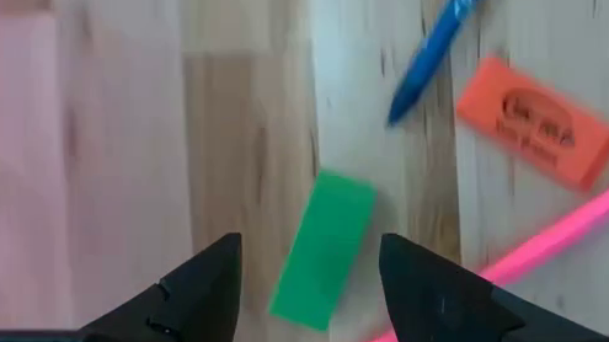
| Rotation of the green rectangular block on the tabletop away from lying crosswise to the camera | 70° |
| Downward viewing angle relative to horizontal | 88° |
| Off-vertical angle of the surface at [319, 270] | 84° |
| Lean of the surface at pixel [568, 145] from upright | 84° |
